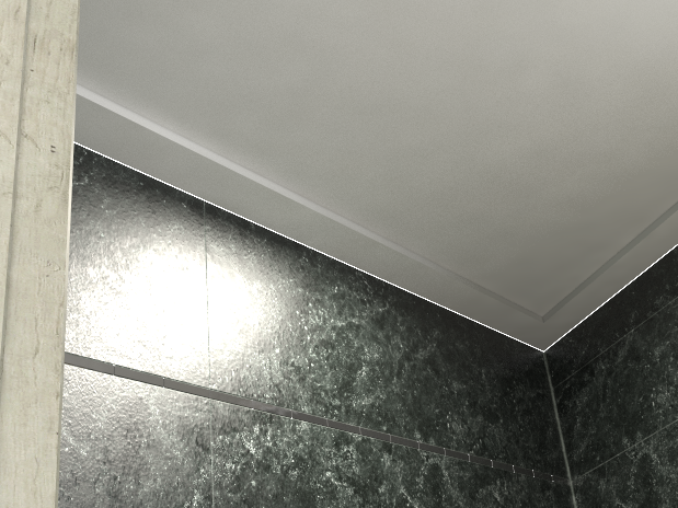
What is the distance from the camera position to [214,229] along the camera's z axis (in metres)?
2.94

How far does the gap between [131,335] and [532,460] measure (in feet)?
6.20

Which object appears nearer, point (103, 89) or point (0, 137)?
point (0, 137)

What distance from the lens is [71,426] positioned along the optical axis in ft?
7.60

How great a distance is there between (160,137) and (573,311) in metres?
1.96

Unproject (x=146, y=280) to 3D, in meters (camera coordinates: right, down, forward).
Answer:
(-0.49, 0.07, 2.66)

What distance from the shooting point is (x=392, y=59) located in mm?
2501

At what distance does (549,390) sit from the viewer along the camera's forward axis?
13.6 ft

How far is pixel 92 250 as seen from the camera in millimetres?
2571

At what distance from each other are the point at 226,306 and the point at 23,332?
1847 mm

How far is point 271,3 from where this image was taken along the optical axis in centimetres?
231

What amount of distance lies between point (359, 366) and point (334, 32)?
1.21 meters

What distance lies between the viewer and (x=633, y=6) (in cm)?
237

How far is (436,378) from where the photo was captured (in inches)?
138

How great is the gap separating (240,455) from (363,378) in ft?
2.11

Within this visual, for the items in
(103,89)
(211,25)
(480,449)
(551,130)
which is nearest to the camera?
(211,25)

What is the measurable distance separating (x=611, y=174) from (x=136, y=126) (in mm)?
1461

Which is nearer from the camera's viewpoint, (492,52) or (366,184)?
(492,52)

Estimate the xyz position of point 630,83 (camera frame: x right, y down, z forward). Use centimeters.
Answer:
(82, -49, 264)

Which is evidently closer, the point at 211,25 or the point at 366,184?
the point at 211,25

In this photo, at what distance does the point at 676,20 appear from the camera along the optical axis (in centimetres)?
242

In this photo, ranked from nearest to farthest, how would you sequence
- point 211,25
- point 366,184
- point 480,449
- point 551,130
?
point 211,25, point 551,130, point 366,184, point 480,449

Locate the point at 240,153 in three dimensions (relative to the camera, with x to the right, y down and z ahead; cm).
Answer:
(-27, -28, 282)
